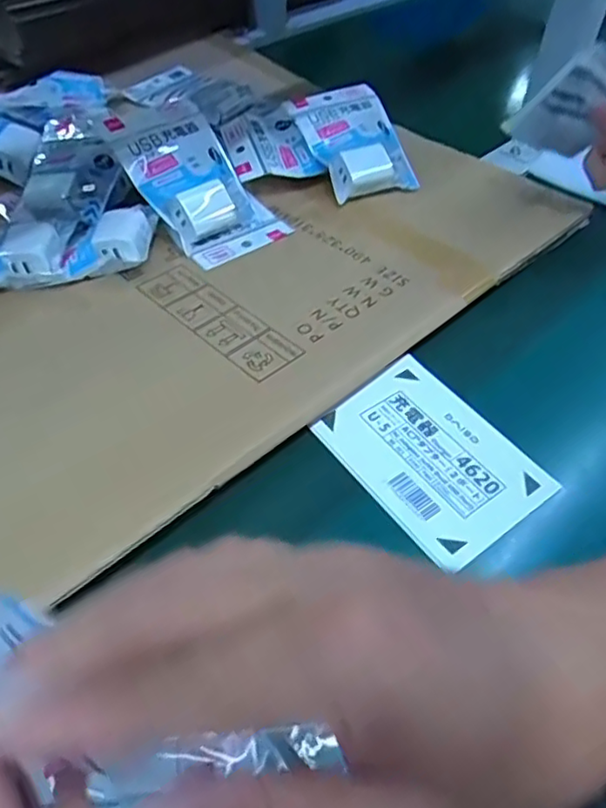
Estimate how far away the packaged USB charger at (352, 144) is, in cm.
62.3
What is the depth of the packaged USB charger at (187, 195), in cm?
55.0
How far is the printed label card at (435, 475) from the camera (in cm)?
42.4
